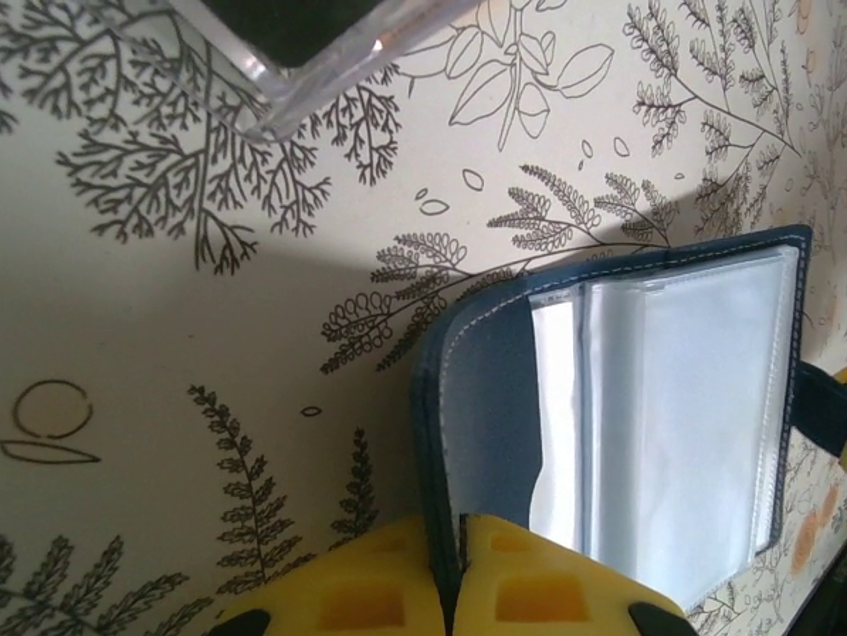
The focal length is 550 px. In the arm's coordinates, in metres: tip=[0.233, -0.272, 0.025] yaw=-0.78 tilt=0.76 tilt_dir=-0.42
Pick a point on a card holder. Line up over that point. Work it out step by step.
Card holder: at (600, 403)
Going straight down, the gripper lands at: (404, 517)
Offset right in the image ≈ 0.049 m
Offset up in the image ≈ 0.013 m
Image right, in the arm's axes = (cos(yaw), sin(yaw)) = (cos(-0.78), sin(-0.78)) = (0.711, -0.703)
Image up, in the arm's axes = (-sin(yaw), cos(yaw)) = (0.703, 0.711)
Move = offset right × image right + offset up × image up = 0.049 × (0.711, -0.703) + 0.013 × (0.703, 0.711) = (0.044, -0.025) m
Target = tip + move = (0.233, -0.272) + (0.044, -0.025) = (0.277, -0.297) m
Length of the move = √(0.044² + (-0.025)²) = 0.051 m
Lined up before the move (within 0.02 m)? 0.051 ≥ 0.02, so no
